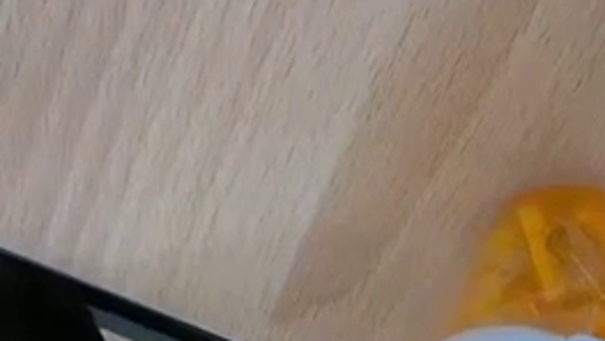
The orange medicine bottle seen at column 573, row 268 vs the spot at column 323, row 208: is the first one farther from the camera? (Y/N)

N

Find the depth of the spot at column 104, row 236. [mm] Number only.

175

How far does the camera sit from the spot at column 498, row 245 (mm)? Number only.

145

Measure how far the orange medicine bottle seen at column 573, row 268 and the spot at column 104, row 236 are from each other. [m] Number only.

0.104

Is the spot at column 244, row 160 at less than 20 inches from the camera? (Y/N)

Y

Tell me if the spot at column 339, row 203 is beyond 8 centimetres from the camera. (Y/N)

Y

